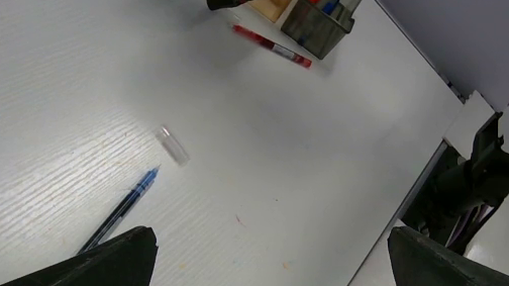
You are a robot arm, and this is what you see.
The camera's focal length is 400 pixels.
<question>is the gripper right of the blue pen seen at (x=143, y=185)? (Y/N)</question>
<answer>Y.</answer>
<question>The blue pen seen at (x=143, y=185): which way does the red pen seen at (x=285, y=53) have to move to get there, right or left?</question>
<answer>Left.</answer>
<question>If the gripper moves 2 inches forward, will its fingertips overshoot the blue pen seen at (x=143, y=185)? (Y/N)</question>
<answer>N.</answer>
<question>Moving the gripper 7.6 inches ahead, are its fingertips carried past the red pen seen at (x=285, y=53)? (Y/N)</question>
<answer>N.</answer>
<question>In screen terms, is the blue pen seen at (x=143, y=185) up or down from the red pen seen at (x=285, y=53)?</question>
<answer>Down.</answer>
